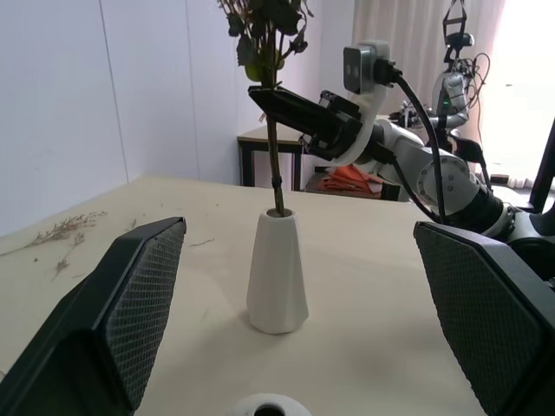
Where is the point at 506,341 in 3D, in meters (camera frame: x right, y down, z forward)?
(0.044, 0.025, 0.064)

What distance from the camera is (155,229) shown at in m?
0.087

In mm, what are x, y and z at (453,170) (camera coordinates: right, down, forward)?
(180, -39, 342)

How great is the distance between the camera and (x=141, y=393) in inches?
2.79

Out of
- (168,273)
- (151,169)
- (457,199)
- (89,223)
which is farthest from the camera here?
(151,169)

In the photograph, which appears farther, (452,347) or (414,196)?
(414,196)

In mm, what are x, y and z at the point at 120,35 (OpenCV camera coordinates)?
(-367, -414, 807)

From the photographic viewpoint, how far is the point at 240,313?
0.443 meters

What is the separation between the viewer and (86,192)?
2.546 feet

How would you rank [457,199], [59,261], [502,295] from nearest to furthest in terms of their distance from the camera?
[502,295] < [457,199] < [59,261]

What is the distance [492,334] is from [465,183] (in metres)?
0.318

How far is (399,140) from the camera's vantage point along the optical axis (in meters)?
0.357

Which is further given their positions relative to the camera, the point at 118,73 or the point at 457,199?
the point at 118,73

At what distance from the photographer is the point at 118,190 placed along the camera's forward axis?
0.883 m

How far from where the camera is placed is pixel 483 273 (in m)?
0.071

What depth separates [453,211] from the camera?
13.95 inches

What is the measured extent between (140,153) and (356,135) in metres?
0.736

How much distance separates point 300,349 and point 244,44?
1.048ft

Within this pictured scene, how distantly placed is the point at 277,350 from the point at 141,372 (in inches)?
13.32

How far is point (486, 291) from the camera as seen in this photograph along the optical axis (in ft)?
0.229

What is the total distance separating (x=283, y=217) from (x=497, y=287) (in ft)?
0.978

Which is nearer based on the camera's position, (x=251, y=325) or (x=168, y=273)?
(x=168, y=273)

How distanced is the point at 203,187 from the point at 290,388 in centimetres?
66.5
